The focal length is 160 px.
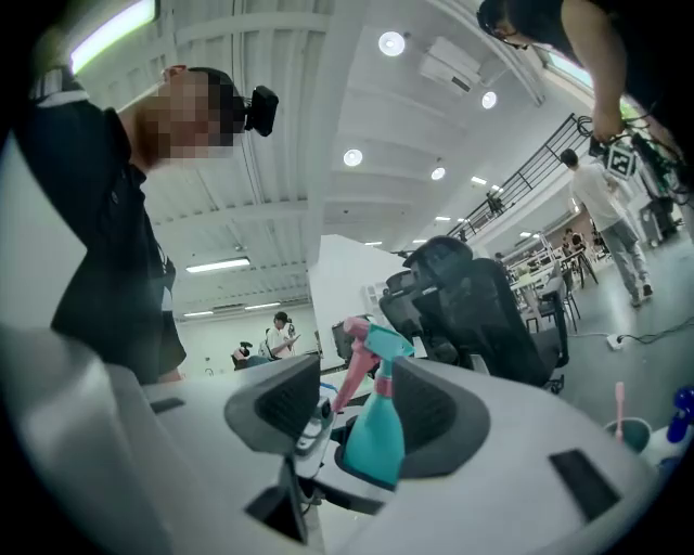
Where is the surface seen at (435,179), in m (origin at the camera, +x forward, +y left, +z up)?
(4.808, -2.815, 3.328)

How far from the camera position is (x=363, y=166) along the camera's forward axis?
4153 mm

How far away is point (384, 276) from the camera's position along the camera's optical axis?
4.352 m

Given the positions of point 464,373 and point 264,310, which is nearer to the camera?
point 464,373

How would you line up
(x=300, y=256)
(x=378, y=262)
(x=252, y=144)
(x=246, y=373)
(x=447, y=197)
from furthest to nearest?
(x=447, y=197)
(x=378, y=262)
(x=300, y=256)
(x=252, y=144)
(x=246, y=373)

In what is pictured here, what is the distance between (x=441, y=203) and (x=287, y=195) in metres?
5.756

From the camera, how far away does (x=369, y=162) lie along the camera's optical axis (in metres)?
4.054

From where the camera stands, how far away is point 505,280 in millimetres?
400

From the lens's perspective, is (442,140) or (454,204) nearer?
(442,140)

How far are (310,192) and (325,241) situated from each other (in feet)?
7.684

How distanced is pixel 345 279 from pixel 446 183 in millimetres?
4999

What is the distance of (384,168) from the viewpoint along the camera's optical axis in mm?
4341

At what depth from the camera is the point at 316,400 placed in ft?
0.313

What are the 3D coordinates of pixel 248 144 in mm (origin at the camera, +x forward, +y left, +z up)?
(1164, 1006, 1267)

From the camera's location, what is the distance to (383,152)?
12.586 feet

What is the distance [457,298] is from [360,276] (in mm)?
3472

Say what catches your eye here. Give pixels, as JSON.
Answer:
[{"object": "bottle", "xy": [376, 436]}]

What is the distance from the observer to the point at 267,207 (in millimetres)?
1932
